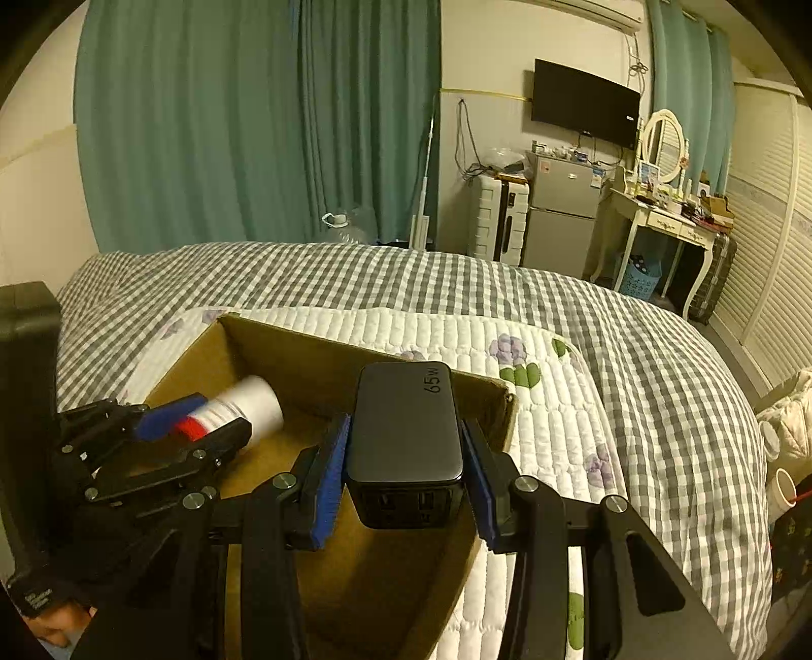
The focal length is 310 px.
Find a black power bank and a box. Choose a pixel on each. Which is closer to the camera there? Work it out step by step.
Black power bank: pixel (404, 452), depth: about 9.9 cm
Box: pixel (379, 592), depth: about 16.2 cm
Compare the depths: 9.9 < 16.2
Answer: black power bank
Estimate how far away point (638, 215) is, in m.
1.26
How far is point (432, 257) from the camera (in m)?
0.47
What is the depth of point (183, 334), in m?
0.35
